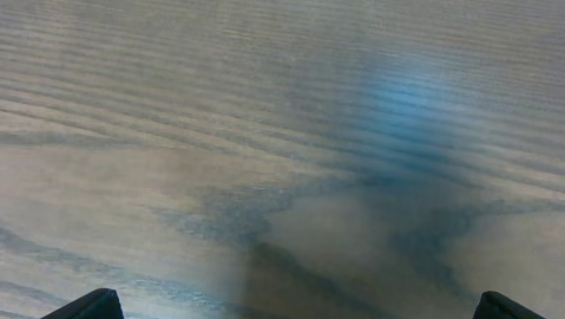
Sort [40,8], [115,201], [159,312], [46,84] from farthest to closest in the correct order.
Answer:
[40,8] → [46,84] → [115,201] → [159,312]

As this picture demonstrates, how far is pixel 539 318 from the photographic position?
0.242ft

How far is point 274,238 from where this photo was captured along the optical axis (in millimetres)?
191

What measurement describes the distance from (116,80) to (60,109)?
3.5 cm

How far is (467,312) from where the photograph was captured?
0.174 m

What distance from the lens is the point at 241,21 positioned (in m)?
0.242

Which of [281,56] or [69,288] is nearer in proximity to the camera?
[69,288]

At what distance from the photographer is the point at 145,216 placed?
19.8 centimetres

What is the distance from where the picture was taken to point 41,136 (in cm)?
21.7

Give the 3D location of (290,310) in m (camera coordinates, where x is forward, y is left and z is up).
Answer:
(0.178, -0.004, -0.071)

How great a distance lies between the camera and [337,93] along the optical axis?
220mm

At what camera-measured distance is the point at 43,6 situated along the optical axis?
0.253m

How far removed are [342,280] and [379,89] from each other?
10.9 cm

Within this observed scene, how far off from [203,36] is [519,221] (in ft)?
0.676

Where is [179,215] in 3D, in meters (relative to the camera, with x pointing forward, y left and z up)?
(0.197, 0.053, -0.029)

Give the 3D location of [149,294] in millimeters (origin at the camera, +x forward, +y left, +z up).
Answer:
(183, 64, -65)

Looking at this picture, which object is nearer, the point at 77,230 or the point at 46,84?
the point at 77,230

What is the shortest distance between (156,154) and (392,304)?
0.144m

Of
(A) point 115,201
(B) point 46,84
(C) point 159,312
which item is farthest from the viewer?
(B) point 46,84

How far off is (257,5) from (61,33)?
123mm

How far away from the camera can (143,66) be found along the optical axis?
23.2 cm

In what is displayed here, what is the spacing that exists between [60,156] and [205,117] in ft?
0.268

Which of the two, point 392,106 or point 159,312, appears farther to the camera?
point 392,106
